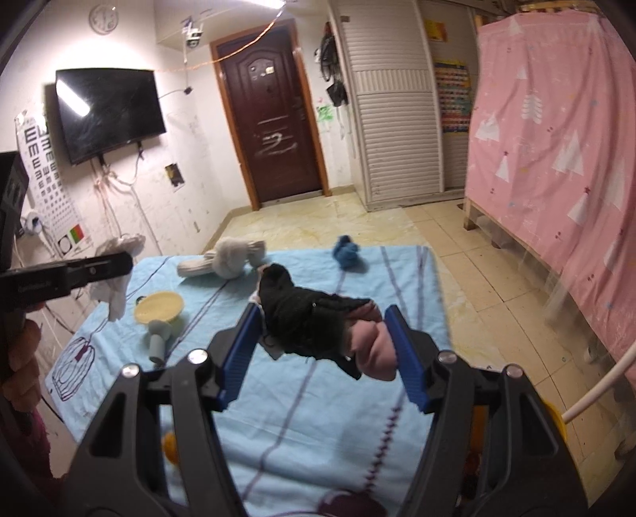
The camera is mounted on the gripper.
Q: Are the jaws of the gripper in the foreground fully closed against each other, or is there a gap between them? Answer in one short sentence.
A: There is a gap between the jaws, so the gripper is not fully closed.
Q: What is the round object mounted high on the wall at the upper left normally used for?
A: Telling the time
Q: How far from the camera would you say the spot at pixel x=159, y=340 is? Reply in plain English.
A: By my estimate, the spot at pixel x=159, y=340 is 223 mm from the camera.
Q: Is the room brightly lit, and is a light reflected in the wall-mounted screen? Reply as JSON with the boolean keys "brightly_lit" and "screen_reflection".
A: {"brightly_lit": true, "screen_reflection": true}
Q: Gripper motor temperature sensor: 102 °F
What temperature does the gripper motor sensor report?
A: 102 °F
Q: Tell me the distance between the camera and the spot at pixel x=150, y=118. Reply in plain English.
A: In this image, the depth of the spot at pixel x=150, y=118 is roughly 1197 mm.
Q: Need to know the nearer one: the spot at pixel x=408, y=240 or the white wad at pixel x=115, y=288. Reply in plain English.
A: Of the spot at pixel x=408, y=240 and the white wad at pixel x=115, y=288, the shallower in depth is the white wad at pixel x=115, y=288.
